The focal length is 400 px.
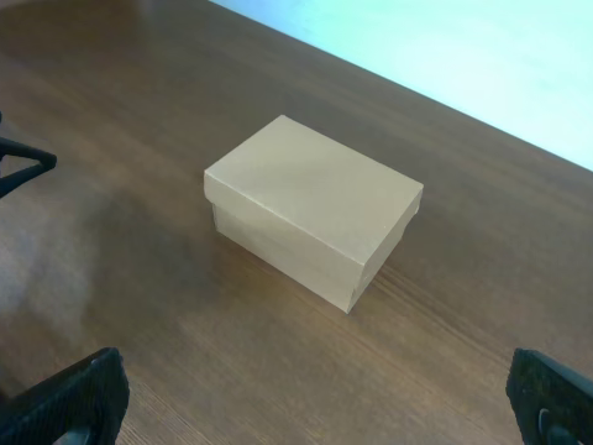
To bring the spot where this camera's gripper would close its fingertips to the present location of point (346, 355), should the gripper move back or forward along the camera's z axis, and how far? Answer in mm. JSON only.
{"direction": "forward", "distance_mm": 318}

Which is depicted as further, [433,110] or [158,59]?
[158,59]

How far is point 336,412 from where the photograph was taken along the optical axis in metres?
0.38

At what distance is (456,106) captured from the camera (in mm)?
711

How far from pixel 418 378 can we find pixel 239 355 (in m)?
0.18

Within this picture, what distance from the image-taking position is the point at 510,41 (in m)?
0.59

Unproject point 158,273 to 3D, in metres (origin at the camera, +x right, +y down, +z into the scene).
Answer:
(-0.156, 0.058, 0.468)

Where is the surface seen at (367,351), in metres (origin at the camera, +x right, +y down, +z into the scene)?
(0.075, 0.135, 0.416)

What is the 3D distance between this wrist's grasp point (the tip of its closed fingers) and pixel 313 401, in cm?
32.0

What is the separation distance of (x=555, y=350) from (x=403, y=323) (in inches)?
6.74

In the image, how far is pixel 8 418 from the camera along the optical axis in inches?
2.54

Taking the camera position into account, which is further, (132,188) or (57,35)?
(57,35)

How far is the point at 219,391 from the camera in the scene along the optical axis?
0.39 meters

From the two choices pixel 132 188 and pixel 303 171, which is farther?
pixel 132 188

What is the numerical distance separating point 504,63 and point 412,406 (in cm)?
53.9

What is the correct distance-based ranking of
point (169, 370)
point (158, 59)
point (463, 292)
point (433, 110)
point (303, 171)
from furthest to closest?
point (158, 59) → point (433, 110) → point (463, 292) → point (303, 171) → point (169, 370)

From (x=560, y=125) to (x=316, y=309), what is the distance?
505 mm

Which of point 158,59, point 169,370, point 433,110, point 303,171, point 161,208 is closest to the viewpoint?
point 169,370

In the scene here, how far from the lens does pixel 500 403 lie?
0.39 metres

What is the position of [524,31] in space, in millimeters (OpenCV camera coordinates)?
(341, -286, 573)

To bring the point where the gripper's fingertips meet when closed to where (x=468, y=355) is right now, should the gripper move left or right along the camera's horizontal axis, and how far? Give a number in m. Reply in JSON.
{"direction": "right", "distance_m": 0.179}

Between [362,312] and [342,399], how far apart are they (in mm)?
98

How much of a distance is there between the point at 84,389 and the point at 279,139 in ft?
1.36

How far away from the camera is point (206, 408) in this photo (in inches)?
14.80

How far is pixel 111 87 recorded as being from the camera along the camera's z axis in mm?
698

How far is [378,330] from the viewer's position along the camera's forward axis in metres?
0.43

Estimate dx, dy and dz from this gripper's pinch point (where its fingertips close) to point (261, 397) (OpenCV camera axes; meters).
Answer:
(-0.039, 0.132, 0.289)
